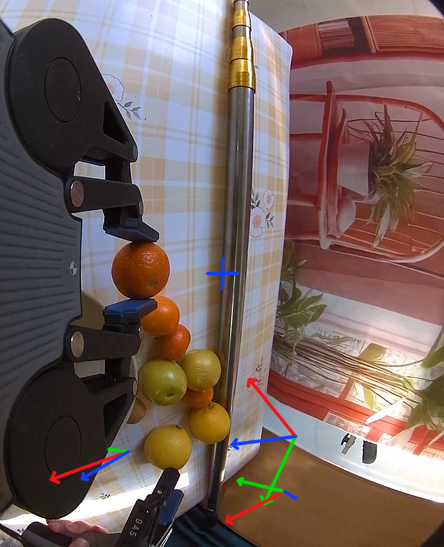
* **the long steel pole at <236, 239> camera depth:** 26.4 centimetres
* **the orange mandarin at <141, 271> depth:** 13.1 centimetres
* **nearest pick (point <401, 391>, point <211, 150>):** point <211, 150>
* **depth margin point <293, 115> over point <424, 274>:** 18.4 centimetres
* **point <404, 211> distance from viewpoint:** 44.6 centimetres
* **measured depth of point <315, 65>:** 51.1 centimetres
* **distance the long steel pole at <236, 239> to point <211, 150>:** 9.6 centimetres
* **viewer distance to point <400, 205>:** 45.2 centimetres
